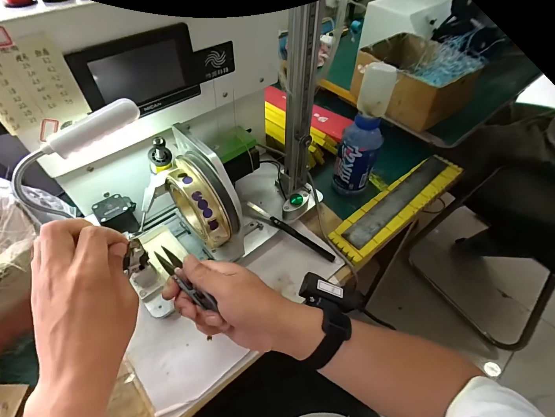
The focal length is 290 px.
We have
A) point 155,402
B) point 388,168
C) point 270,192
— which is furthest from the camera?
point 388,168

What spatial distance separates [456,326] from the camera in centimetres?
107.6

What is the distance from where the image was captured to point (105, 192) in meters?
0.43

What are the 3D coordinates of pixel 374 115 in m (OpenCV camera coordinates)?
(0.153, -0.148, 0.462)

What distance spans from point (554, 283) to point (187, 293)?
3.120 feet

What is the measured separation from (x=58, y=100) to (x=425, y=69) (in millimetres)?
649

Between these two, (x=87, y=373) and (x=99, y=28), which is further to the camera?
(x=99, y=28)

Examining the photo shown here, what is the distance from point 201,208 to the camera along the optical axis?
330 millimetres

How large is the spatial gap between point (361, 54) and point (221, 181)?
0.45 metres

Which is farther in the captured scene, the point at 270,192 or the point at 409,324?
the point at 409,324

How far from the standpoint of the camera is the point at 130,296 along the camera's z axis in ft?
0.97

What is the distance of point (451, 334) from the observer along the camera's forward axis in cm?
109.1

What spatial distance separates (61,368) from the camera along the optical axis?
0.24 metres

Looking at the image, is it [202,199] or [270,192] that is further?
[270,192]

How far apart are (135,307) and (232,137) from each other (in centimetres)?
28.4

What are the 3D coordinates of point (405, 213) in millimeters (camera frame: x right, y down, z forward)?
(236, 10, 537)

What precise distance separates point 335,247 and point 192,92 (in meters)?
0.32

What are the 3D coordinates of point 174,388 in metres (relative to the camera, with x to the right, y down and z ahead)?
(-0.129, 0.226, 0.367)

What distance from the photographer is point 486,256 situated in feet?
3.64

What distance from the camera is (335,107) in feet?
2.50

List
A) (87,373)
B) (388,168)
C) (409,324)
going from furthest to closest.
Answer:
(409,324) → (388,168) → (87,373)

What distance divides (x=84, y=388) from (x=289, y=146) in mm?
389

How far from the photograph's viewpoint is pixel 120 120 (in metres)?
0.29
